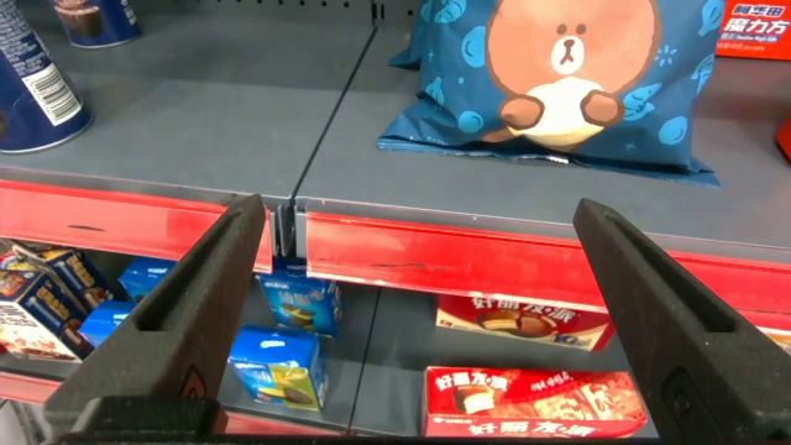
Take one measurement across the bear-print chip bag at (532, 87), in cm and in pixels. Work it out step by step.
Real span ≈ 15.5 cm
Endpoints: (421, 84), (700, 92)
Apparent span = √((700 − 421)² + (92 − 84)²) = 279 px
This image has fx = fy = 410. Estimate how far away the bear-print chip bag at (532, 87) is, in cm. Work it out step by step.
Distance from the camera = focal length × real span ÷ apparent span = 410 × 15.5 ÷ 279 = 22.8 cm
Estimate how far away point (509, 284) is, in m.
0.238
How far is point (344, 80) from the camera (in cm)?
35.0
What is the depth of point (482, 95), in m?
0.230
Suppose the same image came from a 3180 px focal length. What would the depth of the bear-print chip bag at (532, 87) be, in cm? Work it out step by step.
Distance from the camera = focal length × real span ÷ apparent span = 3180 × 15.5 ÷ 279 = 176.7 cm
